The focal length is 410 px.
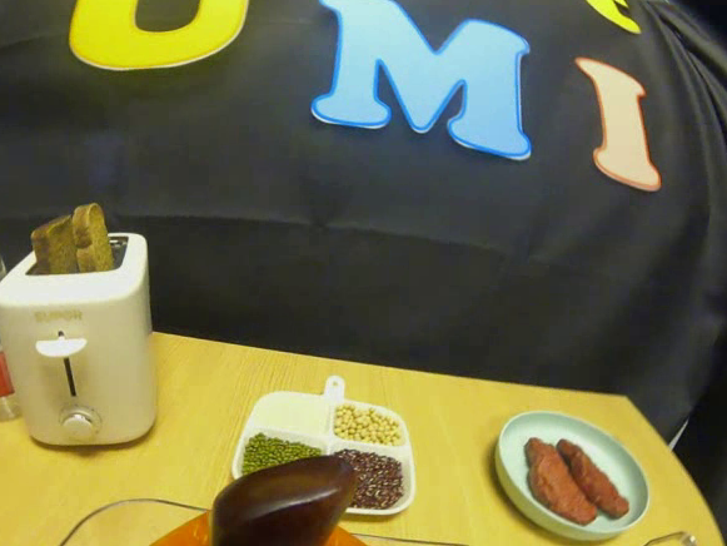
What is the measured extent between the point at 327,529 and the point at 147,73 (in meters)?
0.64

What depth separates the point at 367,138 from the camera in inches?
22.06

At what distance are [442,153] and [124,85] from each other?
1.569 feet

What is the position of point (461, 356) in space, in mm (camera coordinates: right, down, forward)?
(166, 146, 647)

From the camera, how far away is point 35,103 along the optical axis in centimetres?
43.8

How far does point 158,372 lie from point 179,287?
20.0 centimetres

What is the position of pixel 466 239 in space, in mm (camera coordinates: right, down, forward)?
(159, -61, 609)

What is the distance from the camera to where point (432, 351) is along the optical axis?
64.0 centimetres

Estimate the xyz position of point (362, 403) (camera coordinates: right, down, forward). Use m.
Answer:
(0.003, 0.152, 0.403)

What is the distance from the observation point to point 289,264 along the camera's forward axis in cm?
58.0

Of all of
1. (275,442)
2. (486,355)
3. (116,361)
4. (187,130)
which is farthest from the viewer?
(486,355)

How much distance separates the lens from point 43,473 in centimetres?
19.9

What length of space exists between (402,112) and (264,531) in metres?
0.60

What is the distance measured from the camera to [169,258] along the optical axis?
546mm

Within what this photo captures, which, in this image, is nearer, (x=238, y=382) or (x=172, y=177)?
(x=238, y=382)

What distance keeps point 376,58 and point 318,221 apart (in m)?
0.31

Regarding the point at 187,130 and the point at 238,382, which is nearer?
the point at 238,382

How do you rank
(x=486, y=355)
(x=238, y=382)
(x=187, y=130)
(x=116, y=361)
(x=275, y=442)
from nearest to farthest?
(x=116, y=361)
(x=275, y=442)
(x=238, y=382)
(x=187, y=130)
(x=486, y=355)

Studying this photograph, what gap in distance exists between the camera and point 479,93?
1.867ft

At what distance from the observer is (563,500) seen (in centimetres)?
28.4

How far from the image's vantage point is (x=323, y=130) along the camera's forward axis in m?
0.55

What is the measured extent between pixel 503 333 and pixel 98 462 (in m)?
0.61

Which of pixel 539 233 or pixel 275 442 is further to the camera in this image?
pixel 539 233
